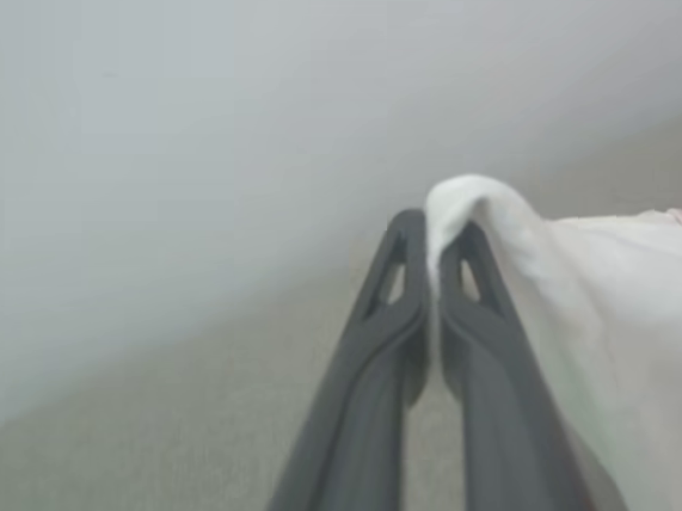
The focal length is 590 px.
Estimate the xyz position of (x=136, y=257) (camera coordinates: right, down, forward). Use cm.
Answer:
(-19.4, -0.1, 61.9)

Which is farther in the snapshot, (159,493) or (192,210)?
(192,210)

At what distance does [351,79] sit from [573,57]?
22.9 cm

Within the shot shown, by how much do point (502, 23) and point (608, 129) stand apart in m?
0.18

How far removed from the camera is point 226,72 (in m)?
0.52

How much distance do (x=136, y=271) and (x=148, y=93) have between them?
0.18 m

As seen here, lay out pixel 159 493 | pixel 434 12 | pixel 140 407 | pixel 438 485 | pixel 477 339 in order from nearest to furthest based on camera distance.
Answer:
pixel 477 339 → pixel 438 485 → pixel 159 493 → pixel 140 407 → pixel 434 12

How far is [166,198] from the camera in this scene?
587 mm

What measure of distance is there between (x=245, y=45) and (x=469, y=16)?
0.672ft

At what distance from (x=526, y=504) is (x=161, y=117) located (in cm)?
53.5

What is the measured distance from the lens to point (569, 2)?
0.51 m

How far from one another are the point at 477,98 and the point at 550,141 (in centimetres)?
10.2

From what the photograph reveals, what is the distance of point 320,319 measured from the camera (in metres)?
0.41

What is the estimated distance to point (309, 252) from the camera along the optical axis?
635 millimetres

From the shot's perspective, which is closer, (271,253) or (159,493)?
(159,493)

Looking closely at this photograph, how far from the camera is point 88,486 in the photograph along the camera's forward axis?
14.70 inches

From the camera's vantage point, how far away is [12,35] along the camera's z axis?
0.49 m

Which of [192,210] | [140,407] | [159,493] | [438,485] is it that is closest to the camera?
[438,485]

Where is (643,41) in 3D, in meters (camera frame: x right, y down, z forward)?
(0.314, -0.224, 0.544)

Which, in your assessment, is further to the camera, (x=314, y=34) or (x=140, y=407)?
(x=314, y=34)

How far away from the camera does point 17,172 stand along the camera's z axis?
55.9 cm

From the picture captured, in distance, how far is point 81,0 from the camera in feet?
1.59

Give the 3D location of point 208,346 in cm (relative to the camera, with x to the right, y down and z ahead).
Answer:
(-8.9, 6.2, 44.0)
